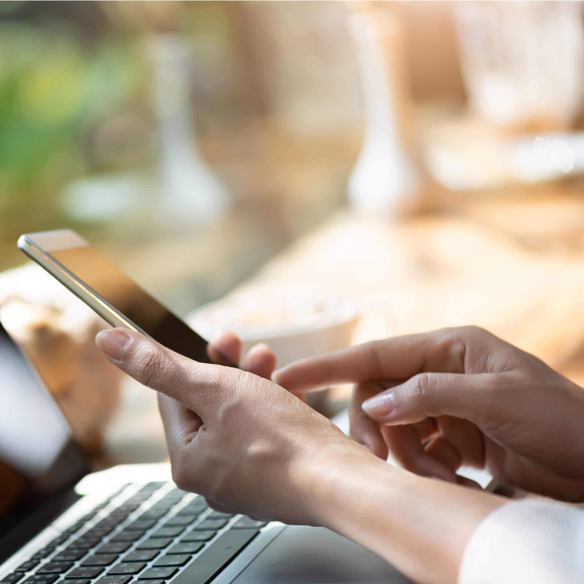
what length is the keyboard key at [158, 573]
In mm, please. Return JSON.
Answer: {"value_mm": 16}
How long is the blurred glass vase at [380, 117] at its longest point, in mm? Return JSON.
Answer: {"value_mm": 224}
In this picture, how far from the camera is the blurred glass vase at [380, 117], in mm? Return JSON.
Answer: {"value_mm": 1115}
